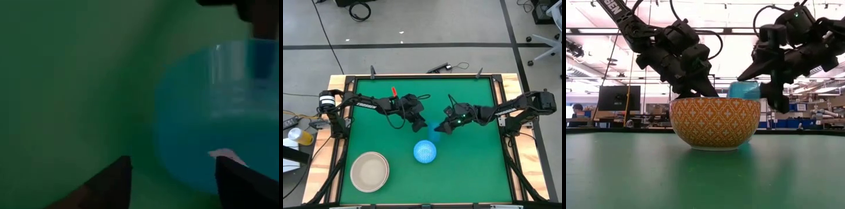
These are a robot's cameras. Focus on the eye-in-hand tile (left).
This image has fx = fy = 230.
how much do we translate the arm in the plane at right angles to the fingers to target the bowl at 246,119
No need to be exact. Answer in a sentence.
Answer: Depth aside, aligning with the bowl at 246,119 needs a move of 34 mm right and 22 mm up.
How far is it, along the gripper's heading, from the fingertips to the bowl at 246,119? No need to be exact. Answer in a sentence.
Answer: Looking down the gripper's axis, the fingertips are behind the bowl at 246,119 by 8 mm.
